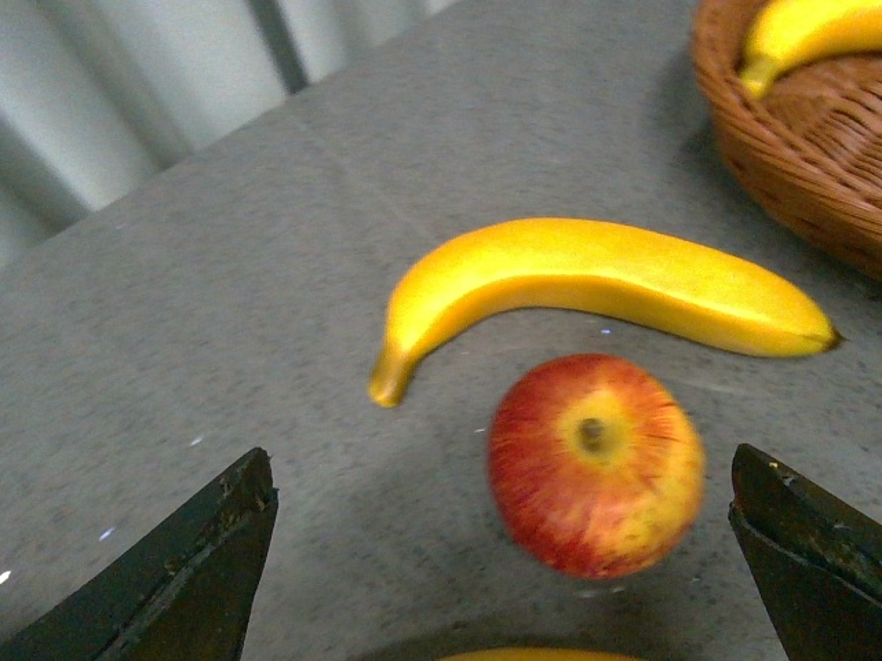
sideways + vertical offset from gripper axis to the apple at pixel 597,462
3.7cm right and 4.3cm down

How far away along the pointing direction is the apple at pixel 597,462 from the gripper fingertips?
4.5cm

